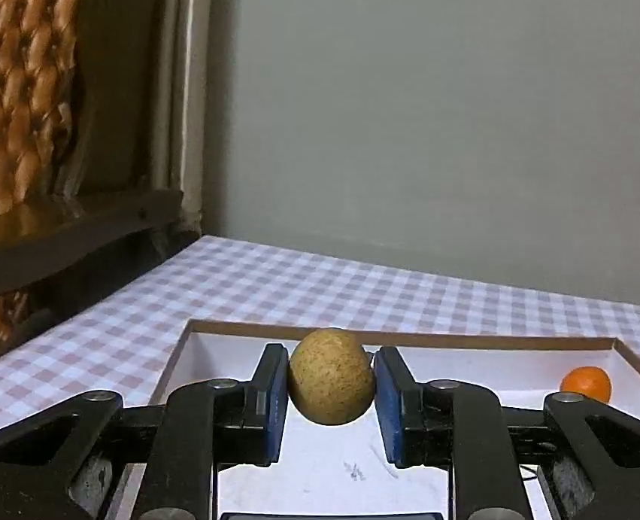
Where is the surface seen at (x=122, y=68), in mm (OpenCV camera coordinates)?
(-241, -229, 624)

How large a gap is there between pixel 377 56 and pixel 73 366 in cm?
49.4

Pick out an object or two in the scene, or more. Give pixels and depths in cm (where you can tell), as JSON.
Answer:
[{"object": "round tan fruit", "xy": [330, 385]}, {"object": "pink checked cloth", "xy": [407, 292], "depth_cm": 59.8}]

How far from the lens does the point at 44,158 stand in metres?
0.58

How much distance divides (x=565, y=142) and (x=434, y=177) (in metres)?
0.17

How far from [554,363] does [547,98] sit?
347mm

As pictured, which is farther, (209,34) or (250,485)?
(209,34)

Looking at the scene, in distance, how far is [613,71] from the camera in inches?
22.26

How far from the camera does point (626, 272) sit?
2.042 ft

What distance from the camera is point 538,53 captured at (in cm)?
59.0

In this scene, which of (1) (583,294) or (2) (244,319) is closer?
(2) (244,319)

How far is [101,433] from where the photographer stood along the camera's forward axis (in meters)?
0.09

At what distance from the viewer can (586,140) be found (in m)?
0.60

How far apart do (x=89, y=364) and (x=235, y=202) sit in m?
0.41

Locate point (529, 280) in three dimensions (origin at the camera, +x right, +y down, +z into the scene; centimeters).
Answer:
(26.1, 2.8, 66.7)

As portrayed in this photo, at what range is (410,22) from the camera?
0.63 m

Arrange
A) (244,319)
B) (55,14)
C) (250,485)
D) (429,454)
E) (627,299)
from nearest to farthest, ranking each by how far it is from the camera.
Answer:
(429,454) → (250,485) → (244,319) → (55,14) → (627,299)

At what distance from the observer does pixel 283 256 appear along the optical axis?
67.8 cm
